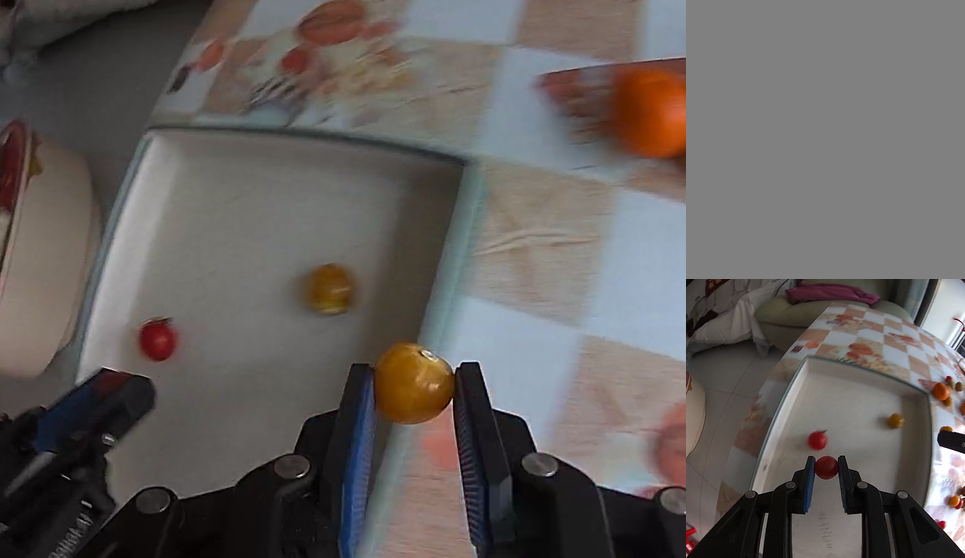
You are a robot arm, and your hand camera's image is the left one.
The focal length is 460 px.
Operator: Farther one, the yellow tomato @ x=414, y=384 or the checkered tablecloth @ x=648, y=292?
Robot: That's the checkered tablecloth.
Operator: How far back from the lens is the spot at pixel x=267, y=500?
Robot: Maybe 6.8 cm.
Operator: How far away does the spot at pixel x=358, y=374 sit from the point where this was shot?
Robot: It's about 11.4 cm away.
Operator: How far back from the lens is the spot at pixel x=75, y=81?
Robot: The spot at pixel x=75, y=81 sits about 169.0 cm away.
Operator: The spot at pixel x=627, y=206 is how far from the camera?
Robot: Estimated at 16.0 cm.
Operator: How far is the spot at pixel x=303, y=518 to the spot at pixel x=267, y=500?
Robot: The distance is about 0.7 cm.
